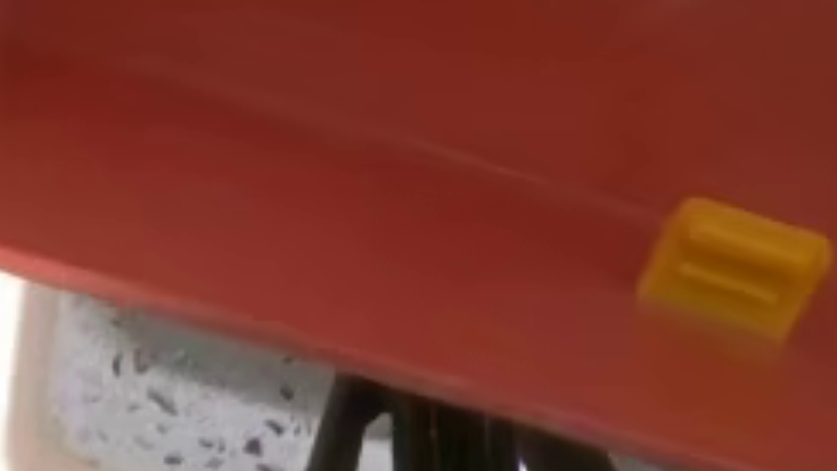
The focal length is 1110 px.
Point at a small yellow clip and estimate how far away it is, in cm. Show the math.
Location: (739, 264)
Edges: (656, 244), (813, 292)
Size in pixels = √((813 - 656)² + (292 - 244)²) = 164 px
Real size ≈ 1.8 cm
Depth = focal length × real size / size in pixels = 1110 × 1.8 / 164 = 12.2 cm
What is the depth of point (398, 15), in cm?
13.7
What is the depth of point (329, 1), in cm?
13.8
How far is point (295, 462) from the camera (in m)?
0.170
